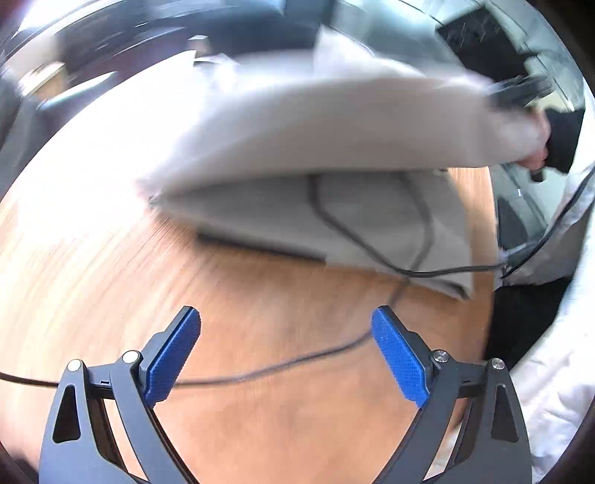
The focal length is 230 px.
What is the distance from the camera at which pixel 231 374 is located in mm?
169

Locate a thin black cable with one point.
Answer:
(260, 372)

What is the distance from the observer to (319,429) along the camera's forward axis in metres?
0.16

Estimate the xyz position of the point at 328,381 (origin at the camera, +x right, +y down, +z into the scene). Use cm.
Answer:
(3.7, 12.2, 18.1)

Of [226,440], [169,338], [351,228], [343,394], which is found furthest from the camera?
[351,228]

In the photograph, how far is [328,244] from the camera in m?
0.23

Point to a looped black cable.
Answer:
[372, 253]

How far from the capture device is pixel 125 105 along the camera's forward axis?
0.879 feet

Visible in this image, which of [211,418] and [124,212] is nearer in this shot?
[211,418]

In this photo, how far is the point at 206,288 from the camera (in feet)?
0.64

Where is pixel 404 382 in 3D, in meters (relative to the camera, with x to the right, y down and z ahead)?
(0.048, 0.055, 0.072)

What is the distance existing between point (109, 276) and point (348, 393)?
0.26 meters

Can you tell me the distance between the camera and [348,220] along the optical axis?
0.775ft

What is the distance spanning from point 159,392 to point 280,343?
13.7 centimetres

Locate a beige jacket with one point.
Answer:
[335, 123]

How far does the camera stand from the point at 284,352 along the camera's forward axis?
185 millimetres

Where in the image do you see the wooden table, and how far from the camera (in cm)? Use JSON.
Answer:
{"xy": [223, 283], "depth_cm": 19.9}

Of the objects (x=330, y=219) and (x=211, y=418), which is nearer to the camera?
(x=211, y=418)

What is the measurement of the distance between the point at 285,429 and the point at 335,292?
0.461 ft

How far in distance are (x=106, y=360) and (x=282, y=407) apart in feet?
0.55

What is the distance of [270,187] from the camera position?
23.8cm
